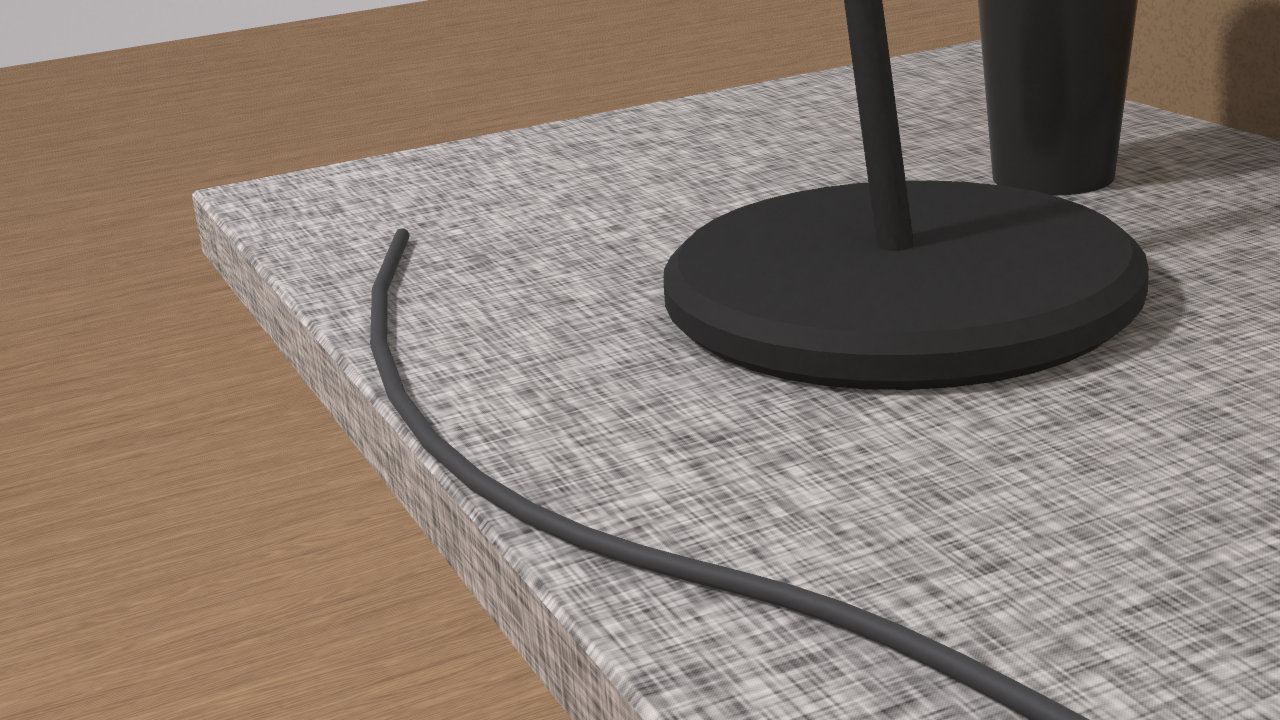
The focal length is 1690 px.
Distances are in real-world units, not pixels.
What's the length of the vector from pixel x=1087, y=228 to pixel x=393, y=396? Round it.
23 cm.
Taking 35 cm as the threshold, is pixel x=687, y=315 beyond it from the camera?
Yes.
Which is nearer to us in this shot, pixel x=1087, y=228 or pixel x=1137, y=77?
Pixel x=1087, y=228.
Not the pixel distance, the real one: how far is pixel x=1146, y=74 from pixel x=2, y=238? Round it.
276 cm.
How far away from the viewer does pixel x=1127, y=321 sit? Round it.
50 cm.
Along the viewing direction, how far away is pixel x=1146, y=74? Round it.
74 cm.
Where along the depth axis is pixel x=2, y=238, counting from the camera? Round it.
312 cm.
From the camera, how far is pixel x=393, y=396? Round it.
50 cm.
